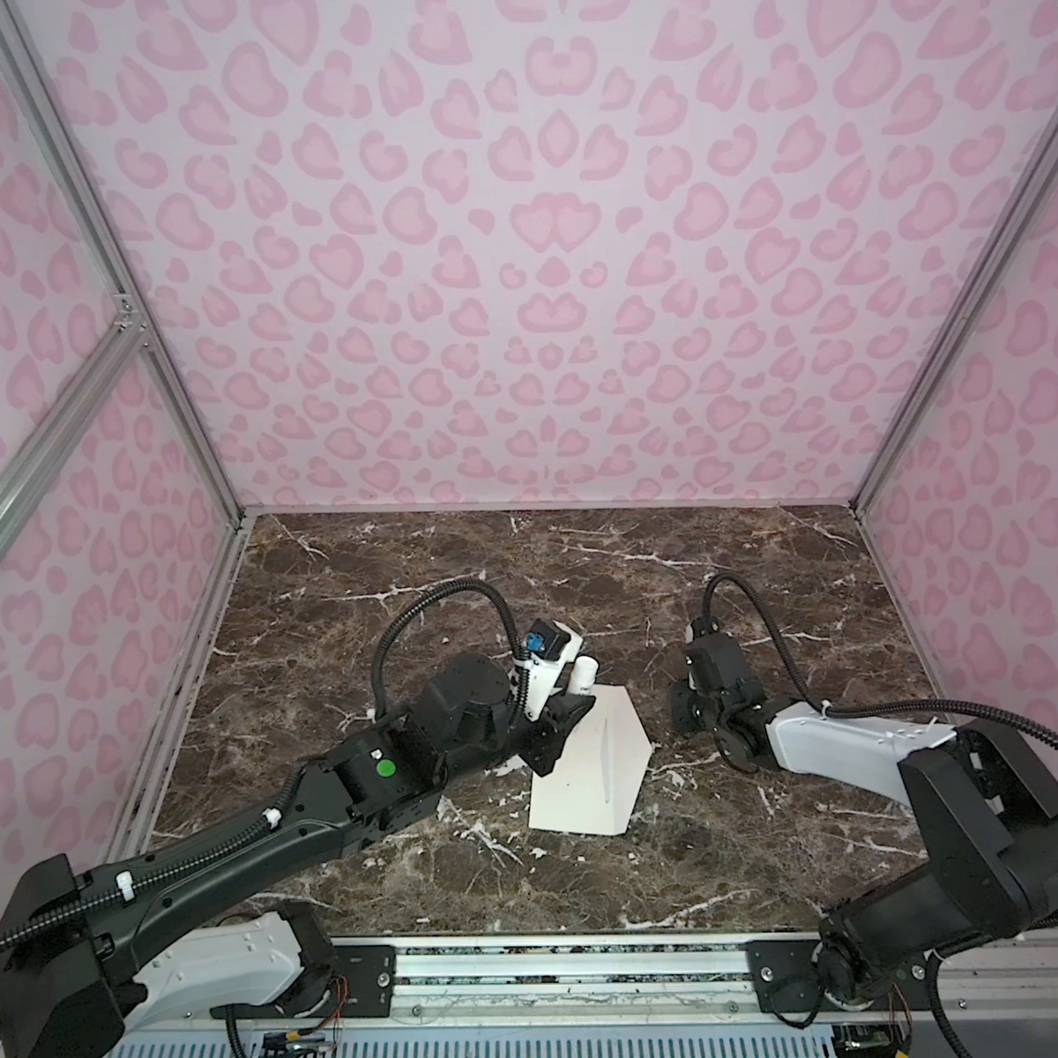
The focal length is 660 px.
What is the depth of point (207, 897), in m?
0.448
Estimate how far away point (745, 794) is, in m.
0.884
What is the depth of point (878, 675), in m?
1.003
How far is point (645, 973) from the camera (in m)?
0.763
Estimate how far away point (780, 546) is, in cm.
117.4
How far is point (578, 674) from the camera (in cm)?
69.4
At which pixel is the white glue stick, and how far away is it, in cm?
(585, 672), 69.0 cm
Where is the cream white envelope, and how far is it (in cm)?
(593, 783), 89.5 cm
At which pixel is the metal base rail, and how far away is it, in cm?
(671, 978), 76.0 cm
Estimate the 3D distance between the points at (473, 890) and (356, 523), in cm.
66.9
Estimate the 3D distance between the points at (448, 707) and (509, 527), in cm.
70.2
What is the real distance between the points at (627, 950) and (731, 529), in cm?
71.5
